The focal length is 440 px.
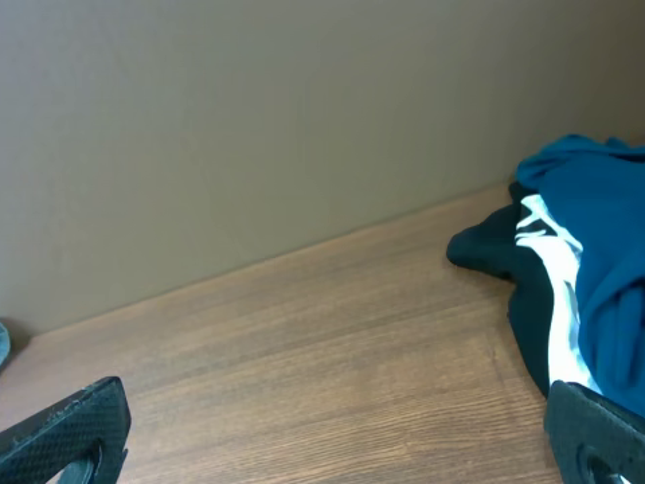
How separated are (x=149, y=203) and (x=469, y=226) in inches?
16.75

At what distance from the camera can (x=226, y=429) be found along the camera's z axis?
0.375 metres

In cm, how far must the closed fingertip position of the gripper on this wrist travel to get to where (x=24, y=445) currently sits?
5.7

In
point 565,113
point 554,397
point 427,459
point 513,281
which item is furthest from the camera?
point 565,113

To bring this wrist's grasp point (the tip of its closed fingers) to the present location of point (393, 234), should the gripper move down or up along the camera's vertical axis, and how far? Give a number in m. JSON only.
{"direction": "up", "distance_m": 0.044}

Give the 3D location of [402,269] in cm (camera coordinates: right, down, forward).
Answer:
(9.1, 3.1, 49.1)

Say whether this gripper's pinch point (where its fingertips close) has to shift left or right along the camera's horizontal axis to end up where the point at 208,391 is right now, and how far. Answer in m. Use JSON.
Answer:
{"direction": "left", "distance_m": 0.115}

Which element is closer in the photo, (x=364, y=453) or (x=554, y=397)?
(x=554, y=397)

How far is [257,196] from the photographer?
60.0 centimetres

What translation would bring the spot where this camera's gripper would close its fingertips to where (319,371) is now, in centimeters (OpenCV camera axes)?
(-0.7, 8.3, 30.0)

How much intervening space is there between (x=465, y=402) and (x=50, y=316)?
0.673 meters

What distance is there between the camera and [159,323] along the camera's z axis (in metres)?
0.603

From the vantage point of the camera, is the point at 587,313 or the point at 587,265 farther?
the point at 587,265

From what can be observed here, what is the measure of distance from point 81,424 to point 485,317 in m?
0.347

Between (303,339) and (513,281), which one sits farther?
(303,339)

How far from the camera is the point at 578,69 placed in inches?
19.95

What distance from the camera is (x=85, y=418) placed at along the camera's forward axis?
0.081 metres

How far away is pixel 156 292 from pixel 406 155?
0.428 meters

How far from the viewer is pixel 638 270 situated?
11.95 inches

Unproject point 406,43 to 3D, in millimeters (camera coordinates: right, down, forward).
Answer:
(98, -231, 500)

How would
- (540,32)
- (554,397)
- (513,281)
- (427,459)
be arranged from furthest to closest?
(540,32), (513,281), (427,459), (554,397)

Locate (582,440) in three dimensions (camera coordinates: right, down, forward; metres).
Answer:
(0.050, 0.038, 0.080)

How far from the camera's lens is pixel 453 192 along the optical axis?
59.0cm

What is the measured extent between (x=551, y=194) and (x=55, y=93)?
58.6cm

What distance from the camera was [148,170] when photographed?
58.5 centimetres

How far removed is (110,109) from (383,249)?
0.378 m

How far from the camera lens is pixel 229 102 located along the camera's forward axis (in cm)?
53.9
